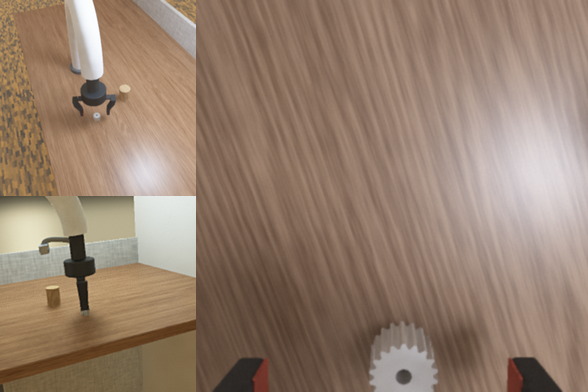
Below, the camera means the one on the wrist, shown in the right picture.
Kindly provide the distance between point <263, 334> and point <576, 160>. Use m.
0.15 meters

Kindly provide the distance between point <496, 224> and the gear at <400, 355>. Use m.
0.06 meters

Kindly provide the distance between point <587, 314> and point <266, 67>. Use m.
0.17 meters

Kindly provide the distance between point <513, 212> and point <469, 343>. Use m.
0.06 meters

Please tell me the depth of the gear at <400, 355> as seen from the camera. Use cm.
17 centimeters

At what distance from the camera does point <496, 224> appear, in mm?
185 millimeters

